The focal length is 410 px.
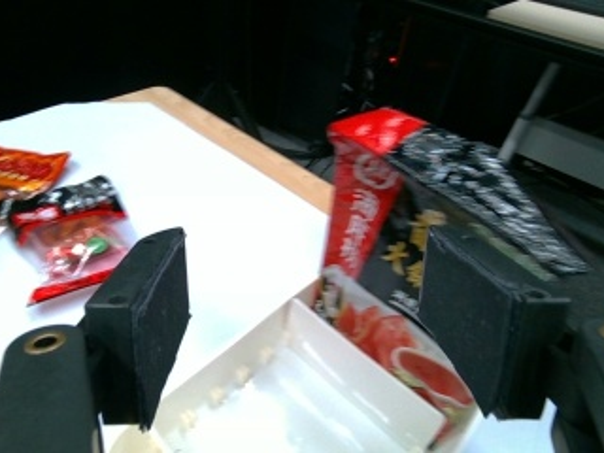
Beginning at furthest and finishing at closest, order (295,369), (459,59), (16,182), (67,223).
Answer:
(459,59)
(16,182)
(67,223)
(295,369)

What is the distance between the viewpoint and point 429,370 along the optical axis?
9.58 inches

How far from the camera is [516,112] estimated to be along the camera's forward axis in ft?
6.281

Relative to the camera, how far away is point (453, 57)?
58.12 inches

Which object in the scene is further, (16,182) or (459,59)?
(459,59)

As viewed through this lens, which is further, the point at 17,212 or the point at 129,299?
the point at 17,212

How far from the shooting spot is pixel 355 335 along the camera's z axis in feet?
0.951

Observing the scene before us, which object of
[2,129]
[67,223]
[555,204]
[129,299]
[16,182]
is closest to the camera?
[129,299]

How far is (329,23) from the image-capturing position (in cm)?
150.1

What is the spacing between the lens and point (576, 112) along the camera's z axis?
1.661 metres

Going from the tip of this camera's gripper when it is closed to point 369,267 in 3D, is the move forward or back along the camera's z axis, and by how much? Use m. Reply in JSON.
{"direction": "forward", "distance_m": 0.153}

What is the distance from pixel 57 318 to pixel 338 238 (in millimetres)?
244

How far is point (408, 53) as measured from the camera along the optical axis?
1924 mm

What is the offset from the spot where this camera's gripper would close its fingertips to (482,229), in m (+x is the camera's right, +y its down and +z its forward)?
(0.079, -0.005, 0.074)

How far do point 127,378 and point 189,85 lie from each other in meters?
1.668

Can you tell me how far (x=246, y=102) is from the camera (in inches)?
65.67

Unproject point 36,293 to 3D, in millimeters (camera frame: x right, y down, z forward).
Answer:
(-220, 56, 323)

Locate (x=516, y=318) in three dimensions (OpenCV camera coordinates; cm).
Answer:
(3.5, 1.5, 7.0)

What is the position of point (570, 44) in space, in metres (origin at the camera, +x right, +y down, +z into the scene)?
(0.552, -0.376, 0.884)

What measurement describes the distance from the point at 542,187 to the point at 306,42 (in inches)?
48.46

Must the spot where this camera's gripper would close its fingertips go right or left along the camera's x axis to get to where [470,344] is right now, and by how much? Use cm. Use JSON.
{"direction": "right", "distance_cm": 3.3}

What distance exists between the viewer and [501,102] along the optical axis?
6.267 ft

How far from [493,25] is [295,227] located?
2.582ft

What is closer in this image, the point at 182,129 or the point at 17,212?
the point at 17,212

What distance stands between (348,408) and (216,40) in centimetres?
145.6

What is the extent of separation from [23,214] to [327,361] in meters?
0.330

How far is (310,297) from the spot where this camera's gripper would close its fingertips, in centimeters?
22.8
